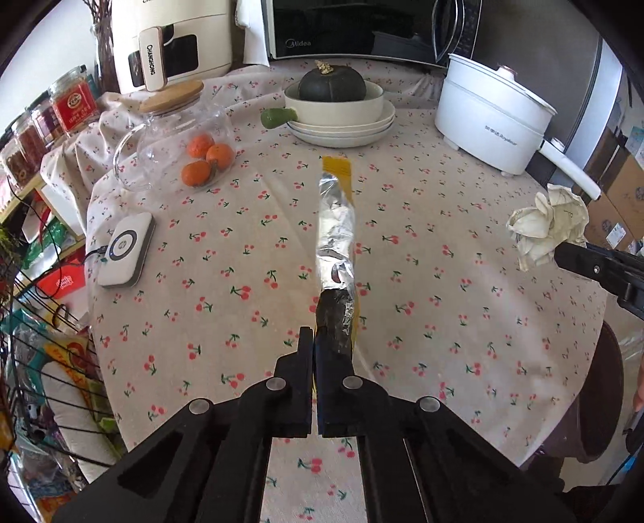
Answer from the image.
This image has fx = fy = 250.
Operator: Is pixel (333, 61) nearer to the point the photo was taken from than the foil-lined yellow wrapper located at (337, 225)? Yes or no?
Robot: No
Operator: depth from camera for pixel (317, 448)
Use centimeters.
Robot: 14.4cm
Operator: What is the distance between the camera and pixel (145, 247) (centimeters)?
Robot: 22.5cm
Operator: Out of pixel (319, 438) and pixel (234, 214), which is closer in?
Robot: Pixel (319, 438)
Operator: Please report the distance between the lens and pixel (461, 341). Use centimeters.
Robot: 18.7cm
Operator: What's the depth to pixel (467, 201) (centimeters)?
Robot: 27.6cm
